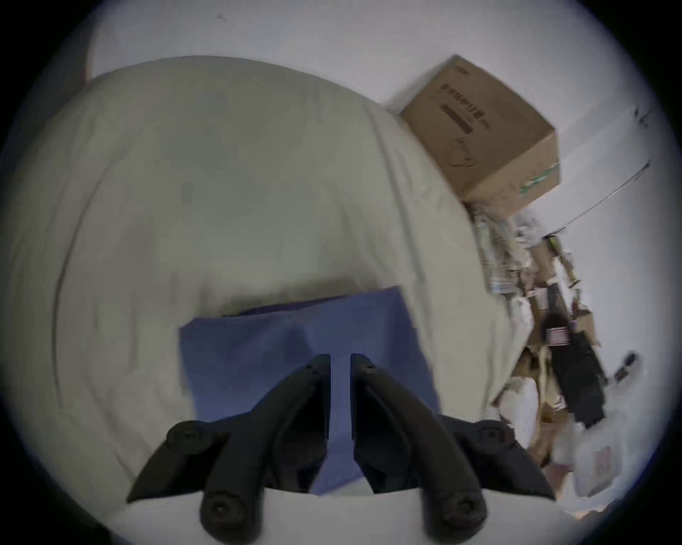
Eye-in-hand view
What is the true 3D distance from the spot at pixel 226,267 to the spot at pixel 485,281? Measure in inches. Digits only.
Answer:
23.0
Kindly provide the distance between the spot at pixel 304,233 and the spot at pixel 382,229. Measure in inches. Digits only.
Answer:
5.2
Could you estimate how far the spot at pixel 382,229 is from the camera? Measure in inches. Digits only.
Answer:
11.9
which of the spot at pixel 485,281 and the spot at pixel 300,145 does the camera see from farther away
Answer:
spot at pixel 485,281
Q: distance between the spot at pixel 300,145 and the spot at pixel 328,157? Measure in inches. Digits only.
Answer:
2.1
Please tell me the depth of the spot at pixel 304,233 as seen from the camera. Measure in inches. Digits only.
Answer:
9.0
What's farther from the viewpoint: the spot at pixel 328,157 or the spot at pixel 490,287?
Answer:
spot at pixel 490,287
